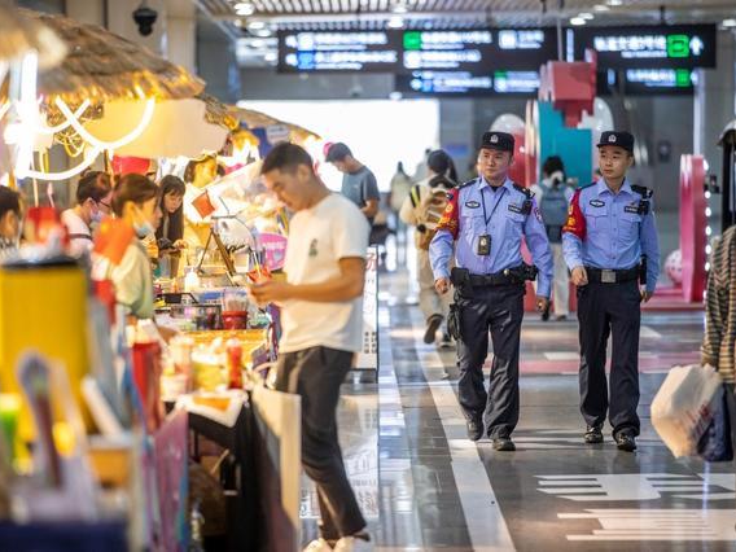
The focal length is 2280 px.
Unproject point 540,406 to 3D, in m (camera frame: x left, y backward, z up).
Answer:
(-1.28, -16.82, -0.96)

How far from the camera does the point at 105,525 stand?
5483mm

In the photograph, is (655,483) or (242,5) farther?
(242,5)

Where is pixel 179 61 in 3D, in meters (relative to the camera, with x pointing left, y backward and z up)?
(2.80, -33.88, 3.19)

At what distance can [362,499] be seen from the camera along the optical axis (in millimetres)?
11876

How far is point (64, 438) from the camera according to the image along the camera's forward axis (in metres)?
5.88

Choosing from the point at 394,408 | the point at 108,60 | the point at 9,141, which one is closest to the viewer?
the point at 108,60

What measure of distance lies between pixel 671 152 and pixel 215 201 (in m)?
47.3

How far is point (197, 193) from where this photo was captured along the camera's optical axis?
18055 mm

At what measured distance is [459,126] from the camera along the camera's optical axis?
6173cm

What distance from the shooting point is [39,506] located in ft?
18.3

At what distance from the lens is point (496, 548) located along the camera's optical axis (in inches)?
403

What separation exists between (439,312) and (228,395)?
43.2ft

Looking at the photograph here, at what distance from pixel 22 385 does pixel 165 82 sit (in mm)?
5678

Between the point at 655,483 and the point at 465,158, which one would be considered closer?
the point at 655,483

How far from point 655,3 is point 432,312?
1204 centimetres

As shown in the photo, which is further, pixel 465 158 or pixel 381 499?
pixel 465 158

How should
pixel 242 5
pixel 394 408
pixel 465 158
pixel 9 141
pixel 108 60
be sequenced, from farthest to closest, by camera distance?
pixel 465 158 → pixel 242 5 → pixel 394 408 → pixel 9 141 → pixel 108 60

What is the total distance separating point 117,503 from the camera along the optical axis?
18.8 ft

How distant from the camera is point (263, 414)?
360 inches

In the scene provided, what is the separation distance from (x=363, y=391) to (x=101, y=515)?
40.8ft

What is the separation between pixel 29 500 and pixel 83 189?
330 inches

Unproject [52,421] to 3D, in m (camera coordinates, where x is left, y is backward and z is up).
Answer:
(0.79, -5.73, -0.37)
